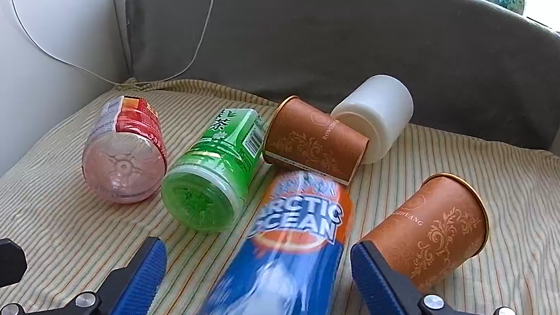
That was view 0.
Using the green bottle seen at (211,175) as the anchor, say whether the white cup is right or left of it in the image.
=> right
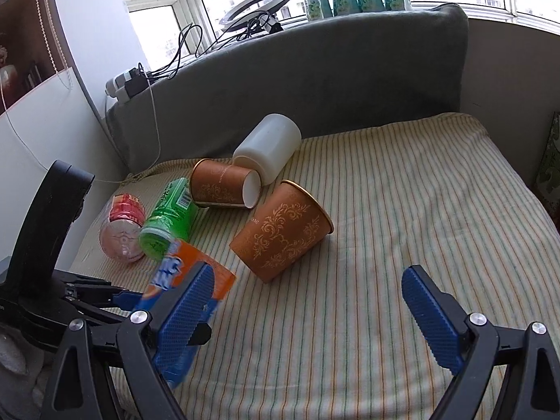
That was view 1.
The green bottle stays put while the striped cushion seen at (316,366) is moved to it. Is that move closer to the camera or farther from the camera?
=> farther
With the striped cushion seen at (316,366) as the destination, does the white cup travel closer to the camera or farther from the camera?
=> closer
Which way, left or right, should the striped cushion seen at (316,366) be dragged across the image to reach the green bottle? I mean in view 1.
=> left
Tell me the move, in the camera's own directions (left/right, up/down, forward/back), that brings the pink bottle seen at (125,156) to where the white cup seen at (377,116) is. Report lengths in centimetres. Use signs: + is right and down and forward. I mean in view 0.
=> [23.0, -3.8, 1.6]
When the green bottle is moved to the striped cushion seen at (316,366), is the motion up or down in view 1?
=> down
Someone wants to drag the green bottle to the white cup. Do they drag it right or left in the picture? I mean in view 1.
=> right
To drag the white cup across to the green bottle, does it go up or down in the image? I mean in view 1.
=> down
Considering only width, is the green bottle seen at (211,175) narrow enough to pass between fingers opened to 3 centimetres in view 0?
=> no
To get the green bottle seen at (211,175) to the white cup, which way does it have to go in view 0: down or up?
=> up
